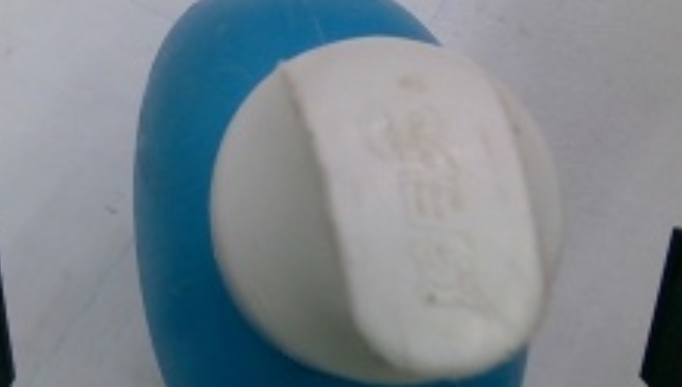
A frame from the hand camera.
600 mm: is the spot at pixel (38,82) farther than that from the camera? No.
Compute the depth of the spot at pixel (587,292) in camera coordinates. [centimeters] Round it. About 27 cm.
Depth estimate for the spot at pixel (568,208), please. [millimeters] About 274 mm.
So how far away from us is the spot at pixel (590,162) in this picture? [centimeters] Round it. About 28 cm.
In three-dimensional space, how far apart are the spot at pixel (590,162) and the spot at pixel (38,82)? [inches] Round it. About 9 in.
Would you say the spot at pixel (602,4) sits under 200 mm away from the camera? No.
